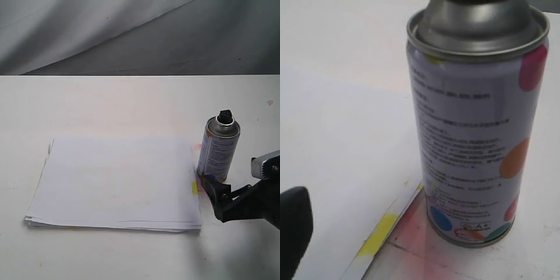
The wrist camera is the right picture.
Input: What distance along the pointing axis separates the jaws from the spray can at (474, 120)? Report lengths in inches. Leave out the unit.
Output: 0.7
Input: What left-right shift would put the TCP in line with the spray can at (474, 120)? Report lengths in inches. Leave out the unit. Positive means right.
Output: +0.6
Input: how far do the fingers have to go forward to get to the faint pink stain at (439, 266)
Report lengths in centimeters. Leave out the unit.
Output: 4.8
